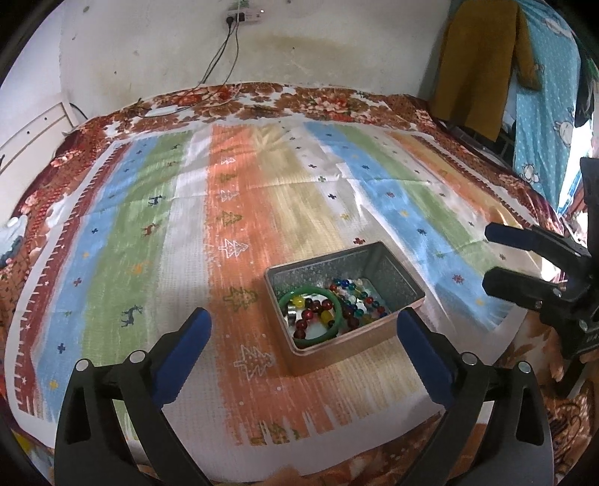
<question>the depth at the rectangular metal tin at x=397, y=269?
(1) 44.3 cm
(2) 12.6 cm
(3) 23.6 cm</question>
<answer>3</answer>
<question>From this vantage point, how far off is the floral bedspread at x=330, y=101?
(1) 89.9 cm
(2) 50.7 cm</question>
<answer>1</answer>
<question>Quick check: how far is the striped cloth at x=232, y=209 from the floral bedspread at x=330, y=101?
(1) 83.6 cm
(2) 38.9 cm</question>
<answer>1</answer>
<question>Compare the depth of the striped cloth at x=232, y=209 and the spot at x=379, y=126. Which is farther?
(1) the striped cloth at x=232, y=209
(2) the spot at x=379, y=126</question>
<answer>2</answer>
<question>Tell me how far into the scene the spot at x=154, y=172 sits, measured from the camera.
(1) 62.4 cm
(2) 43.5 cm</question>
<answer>2</answer>
